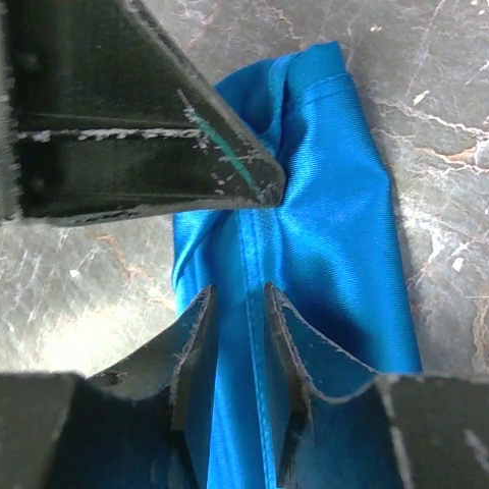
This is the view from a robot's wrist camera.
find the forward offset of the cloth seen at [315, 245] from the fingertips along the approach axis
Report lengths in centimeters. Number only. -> 0.9
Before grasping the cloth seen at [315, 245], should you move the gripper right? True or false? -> True
